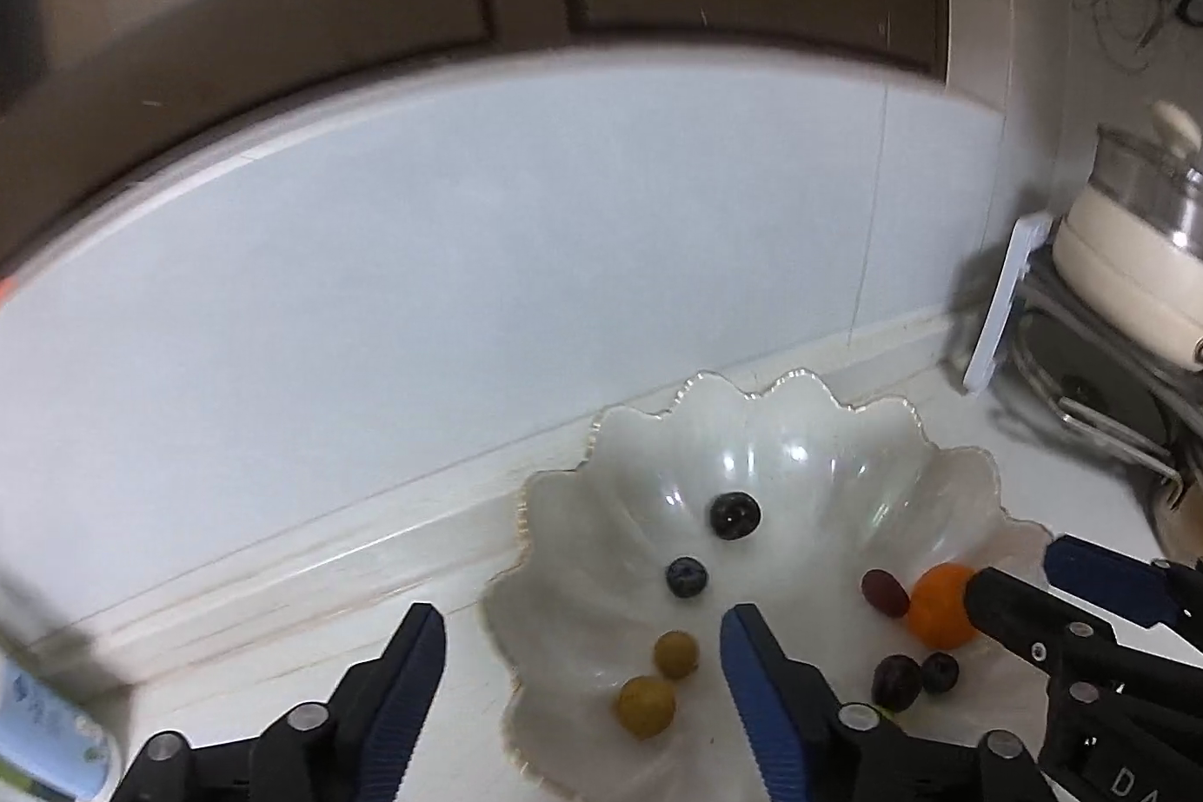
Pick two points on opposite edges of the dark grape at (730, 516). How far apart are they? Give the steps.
Real size ≈ 3.1 cm
Edge pixels: (707, 516), (761, 516)
Size in the image = 761 - 707 = 54 px
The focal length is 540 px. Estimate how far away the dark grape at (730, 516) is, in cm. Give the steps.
Distance = focal length * real size / size in the image = 540 * 3.1 / 54 = 31.0 cm
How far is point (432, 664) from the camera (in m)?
0.101
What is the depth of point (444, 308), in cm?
22.5
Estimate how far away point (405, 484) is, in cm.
28.1
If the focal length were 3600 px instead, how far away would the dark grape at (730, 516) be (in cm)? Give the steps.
Distance = focal length * real size / size in the image = 3600 * 3.1 / 54 = 206.7 cm
